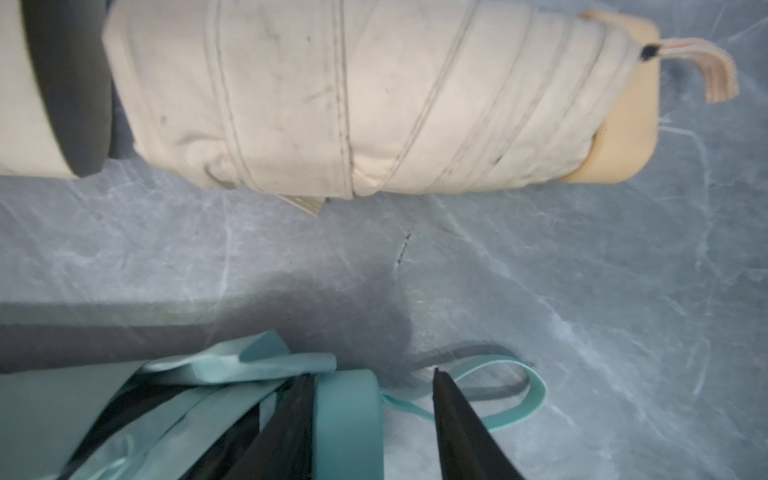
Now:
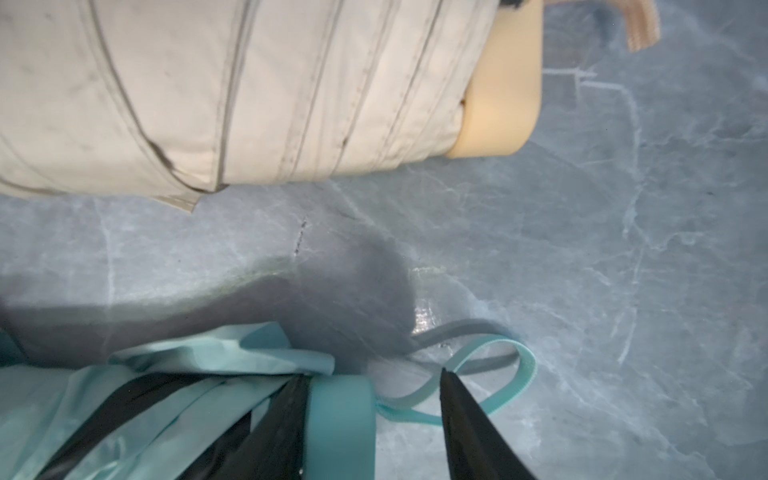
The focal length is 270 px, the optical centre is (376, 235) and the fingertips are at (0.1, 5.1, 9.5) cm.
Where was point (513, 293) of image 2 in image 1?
[595, 316]
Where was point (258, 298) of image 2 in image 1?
[358, 304]
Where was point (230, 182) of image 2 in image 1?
[385, 189]
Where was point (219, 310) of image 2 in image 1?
[321, 313]
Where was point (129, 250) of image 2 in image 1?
[246, 249]
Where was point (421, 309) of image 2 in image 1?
[508, 325]
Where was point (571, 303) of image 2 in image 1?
[648, 331]
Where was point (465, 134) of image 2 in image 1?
[590, 161]
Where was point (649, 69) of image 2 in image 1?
[715, 119]
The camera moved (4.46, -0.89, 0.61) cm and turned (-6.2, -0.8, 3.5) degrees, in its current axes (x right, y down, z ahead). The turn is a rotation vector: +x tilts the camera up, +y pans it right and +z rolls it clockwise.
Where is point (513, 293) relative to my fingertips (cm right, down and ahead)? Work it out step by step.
Same point in image 1: (595, 316)
Lens distortion: small
With the camera's turn undone = (595, 316) rotated by (6.2, 0.8, -3.5) degrees = (600, 272)
Disparity in x = 600 - 513 = 87 px
Pixels from centre = 600 - 376 = 224 px
Depth = (focal length * move right - pixels from centre * move ahead) / disparity = (270 * 4.46 - 224 * 0.61) / 87 = (1204.2 - 136.64) / 87 = 1067.56 / 87 = 12.3 cm
Right of the camera ~ 6.3 cm
Down from the camera ~ 2.4 cm
Offset = (right, down, depth) - fingertips = (6.3, 2.4, 12.3) - (0.1, 5.1, 9.5) = (6.2, -2.7, 2.8) cm
Between the fingers? no
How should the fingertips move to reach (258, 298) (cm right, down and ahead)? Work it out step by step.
Same point in image 1: (358, 304)
Lens distortion: small
With the camera's turn undone = (358, 304) rotated by (6.2, 0.8, -3.5) degrees = (365, 274)
Disparity in x = 365 - 258 = 107 px
Pixels from centre = 365 - 376 = -11 px
Depth = (focal length * move right - pixels from centre * move ahead) / disparity = (270 * 4.46 - (-11) * 0.61) / 107 = (1204.2 - (-6.71)) / 107 = 1210.91 / 107 = 11.3 cm
Right of the camera ~ -5.0 cm
Down from the camera ~ 2.4 cm
Offset = (right, down, depth) - fingertips = (-5.0, 2.4, 11.3) - (0.1, 5.1, 9.5) = (-5.1, -2.7, 1.8) cm
Between the fingers? no
